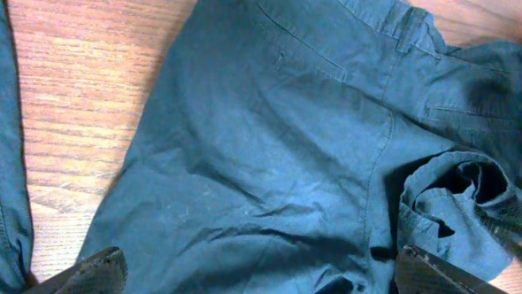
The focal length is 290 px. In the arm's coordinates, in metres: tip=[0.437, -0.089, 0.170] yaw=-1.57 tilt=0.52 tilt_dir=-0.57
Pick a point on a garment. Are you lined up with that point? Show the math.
Garment: pixel (340, 135)
Going straight down, the gripper lands at: (204, 193)
Offset right in the image ≈ 0.137 m
Offset up in the image ≈ 0.056 m
Image right, in the arm's axes = (cos(yaw), sin(yaw)) = (cos(-1.57), sin(-1.57)) = (0.001, -1.000)
Image up, in the arm's axes = (-sin(yaw), cos(yaw)) = (1.000, 0.001)
Move = offset right × image right + offset up × image up = 0.137 × (0.001, -1.000) + 0.056 × (1.000, 0.001) = (0.056, -0.137) m
New position = tip + move = (0.437, -0.089) + (0.056, -0.137) = (0.493, -0.226) m
Length of the move = √(0.056² + (-0.137)²) = 0.148 m
Lined up (within 0.02 m)? 0.148 ≥ 0.02, so no
